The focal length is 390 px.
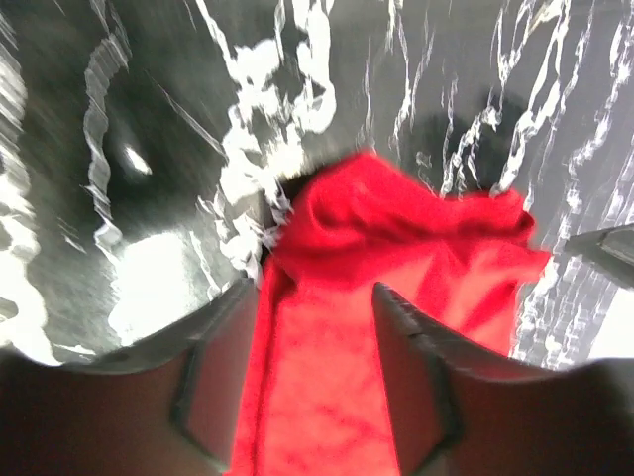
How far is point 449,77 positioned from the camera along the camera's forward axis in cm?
23.3

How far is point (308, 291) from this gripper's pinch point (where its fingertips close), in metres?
0.044

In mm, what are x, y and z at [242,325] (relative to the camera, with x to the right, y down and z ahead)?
(-24, 27, 122)

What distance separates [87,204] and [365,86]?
0.143 meters

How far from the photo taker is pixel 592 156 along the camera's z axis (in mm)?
372

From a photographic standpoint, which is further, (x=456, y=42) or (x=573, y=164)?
(x=573, y=164)

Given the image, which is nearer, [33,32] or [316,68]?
[33,32]

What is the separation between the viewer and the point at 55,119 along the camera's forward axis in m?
0.137

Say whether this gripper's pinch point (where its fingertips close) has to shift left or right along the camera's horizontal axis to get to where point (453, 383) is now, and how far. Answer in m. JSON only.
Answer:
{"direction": "right", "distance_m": 0.023}

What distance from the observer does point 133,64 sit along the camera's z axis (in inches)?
5.68

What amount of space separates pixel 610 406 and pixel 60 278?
7.08 inches

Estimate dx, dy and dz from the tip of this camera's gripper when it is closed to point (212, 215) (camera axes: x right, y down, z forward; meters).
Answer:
(-0.048, -0.032, 0.033)

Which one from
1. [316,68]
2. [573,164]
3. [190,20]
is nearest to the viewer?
[190,20]

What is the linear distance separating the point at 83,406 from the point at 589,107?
0.418m

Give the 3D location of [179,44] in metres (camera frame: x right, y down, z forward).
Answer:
(-0.054, -0.077, 0.150)

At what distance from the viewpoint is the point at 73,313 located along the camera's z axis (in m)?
0.164

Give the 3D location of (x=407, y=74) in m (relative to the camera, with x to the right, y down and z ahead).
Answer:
(0.050, -0.093, 0.215)

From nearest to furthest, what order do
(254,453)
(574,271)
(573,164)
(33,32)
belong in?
(33,32) < (254,453) < (573,164) < (574,271)

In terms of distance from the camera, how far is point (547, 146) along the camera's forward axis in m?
0.321

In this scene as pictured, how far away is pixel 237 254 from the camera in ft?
0.647

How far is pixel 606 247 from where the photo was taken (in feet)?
0.869

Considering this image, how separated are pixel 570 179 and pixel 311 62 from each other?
0.304 m

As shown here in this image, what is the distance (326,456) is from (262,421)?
0.055m

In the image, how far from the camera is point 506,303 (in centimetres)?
31.0

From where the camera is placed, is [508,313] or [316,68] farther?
[508,313]

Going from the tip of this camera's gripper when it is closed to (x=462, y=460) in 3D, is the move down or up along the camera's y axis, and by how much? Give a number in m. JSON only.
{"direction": "down", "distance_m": 0.017}

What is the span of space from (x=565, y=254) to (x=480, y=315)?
190 mm
